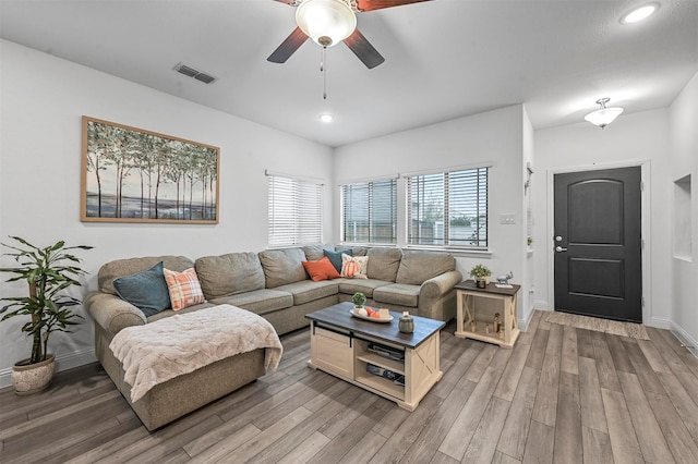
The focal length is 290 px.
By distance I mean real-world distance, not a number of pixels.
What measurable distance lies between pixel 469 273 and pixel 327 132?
297 centimetres

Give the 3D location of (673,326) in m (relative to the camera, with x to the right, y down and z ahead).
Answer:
(3.88, 1.13, 3.50)

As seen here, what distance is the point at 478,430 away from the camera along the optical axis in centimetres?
185

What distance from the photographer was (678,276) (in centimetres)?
341

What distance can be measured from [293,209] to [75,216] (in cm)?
267

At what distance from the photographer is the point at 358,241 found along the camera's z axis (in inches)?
207

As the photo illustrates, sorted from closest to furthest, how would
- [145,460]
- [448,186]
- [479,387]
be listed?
[145,460], [479,387], [448,186]

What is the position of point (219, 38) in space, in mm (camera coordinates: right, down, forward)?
(-1025, -1535, 2324)

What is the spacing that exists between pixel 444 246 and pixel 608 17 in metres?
2.78

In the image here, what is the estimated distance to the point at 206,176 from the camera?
3.62 m

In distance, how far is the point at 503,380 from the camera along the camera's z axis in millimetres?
2447

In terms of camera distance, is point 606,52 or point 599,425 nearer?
point 599,425

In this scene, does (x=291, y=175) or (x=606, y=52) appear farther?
(x=291, y=175)

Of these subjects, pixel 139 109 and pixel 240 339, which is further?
pixel 139 109

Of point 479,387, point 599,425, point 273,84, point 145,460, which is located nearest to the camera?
point 145,460

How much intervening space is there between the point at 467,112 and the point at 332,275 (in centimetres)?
288

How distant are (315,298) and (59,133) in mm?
2988

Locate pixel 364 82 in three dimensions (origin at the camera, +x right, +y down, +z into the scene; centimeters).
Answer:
(16, -153, 300)

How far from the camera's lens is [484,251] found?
12.6 ft

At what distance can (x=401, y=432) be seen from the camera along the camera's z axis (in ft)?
5.99

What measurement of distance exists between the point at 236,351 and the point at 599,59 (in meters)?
3.90

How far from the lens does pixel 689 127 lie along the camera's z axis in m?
3.05

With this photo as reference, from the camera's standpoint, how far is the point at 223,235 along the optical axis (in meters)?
3.81
